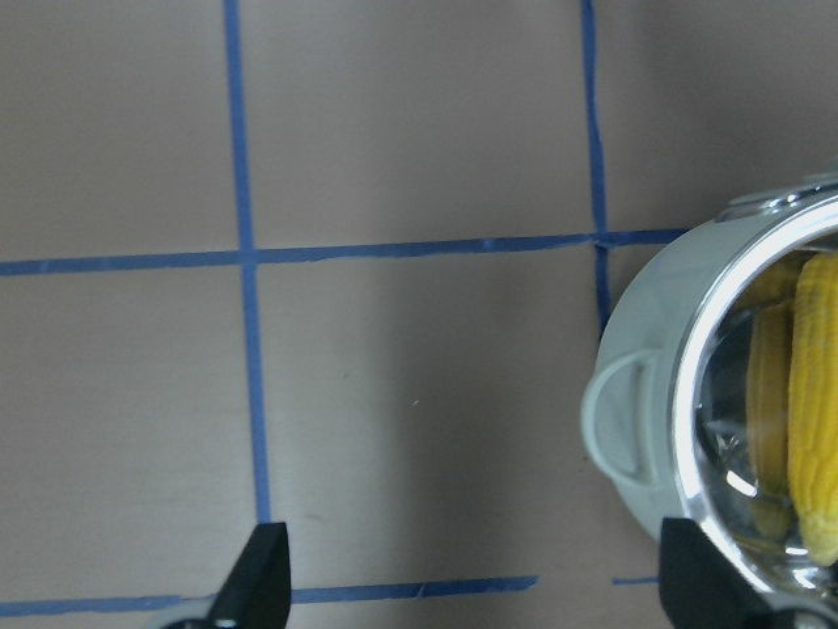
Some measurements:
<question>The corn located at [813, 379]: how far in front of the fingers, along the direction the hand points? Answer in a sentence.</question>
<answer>For the fingertips to be even with the corn located at [813, 379], the arm must advance 18.3 cm.</answer>
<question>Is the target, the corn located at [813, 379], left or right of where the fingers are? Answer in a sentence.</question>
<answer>From the hand's current position, the corn located at [813, 379] is to the right.</answer>
